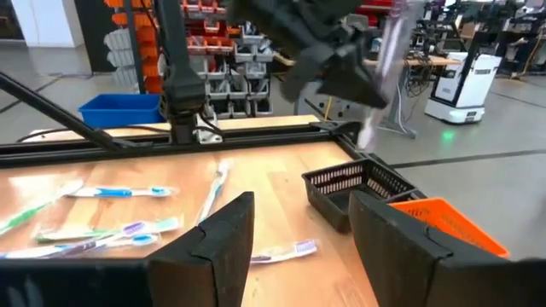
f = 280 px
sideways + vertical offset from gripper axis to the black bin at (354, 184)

5.4 in right / 7.0 in down

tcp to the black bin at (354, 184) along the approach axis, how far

About 14.4 in

